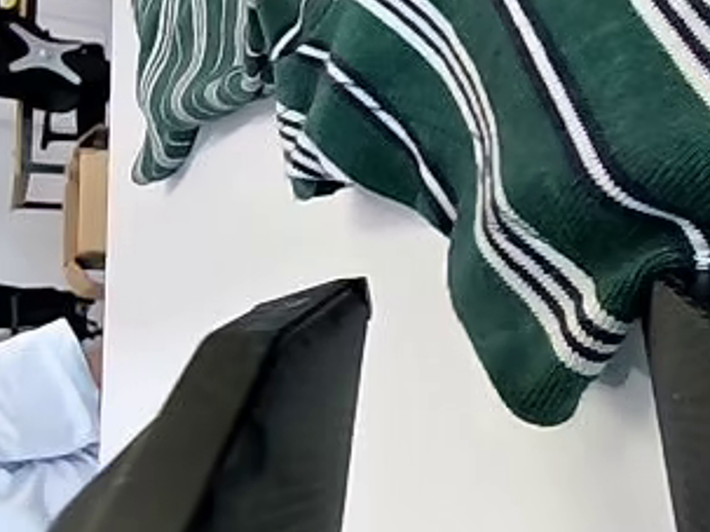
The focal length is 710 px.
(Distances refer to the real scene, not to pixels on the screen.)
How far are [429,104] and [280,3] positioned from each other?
10.9 centimetres

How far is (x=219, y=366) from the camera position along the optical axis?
2.89 inches

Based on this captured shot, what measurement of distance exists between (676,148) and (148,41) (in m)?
0.372

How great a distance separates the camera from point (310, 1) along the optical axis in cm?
20.7

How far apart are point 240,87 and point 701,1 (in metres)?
0.219

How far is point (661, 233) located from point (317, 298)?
45mm

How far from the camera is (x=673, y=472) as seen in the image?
0.079m

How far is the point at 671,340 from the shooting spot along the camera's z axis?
0.255 feet

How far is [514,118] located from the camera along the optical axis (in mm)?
107

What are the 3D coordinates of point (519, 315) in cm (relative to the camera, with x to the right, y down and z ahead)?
(2.6, 0.8, 11.0)

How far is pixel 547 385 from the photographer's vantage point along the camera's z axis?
0.351 ft

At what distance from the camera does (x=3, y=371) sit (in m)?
0.881

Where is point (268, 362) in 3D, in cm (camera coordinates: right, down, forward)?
(-0.8, 0.9, 7.1)

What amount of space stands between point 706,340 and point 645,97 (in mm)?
36

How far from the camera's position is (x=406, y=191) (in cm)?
14.7

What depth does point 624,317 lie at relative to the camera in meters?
0.092

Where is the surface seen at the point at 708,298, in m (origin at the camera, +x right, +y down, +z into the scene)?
(0.038, 0.004, 0.072)

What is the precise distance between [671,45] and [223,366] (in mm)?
66
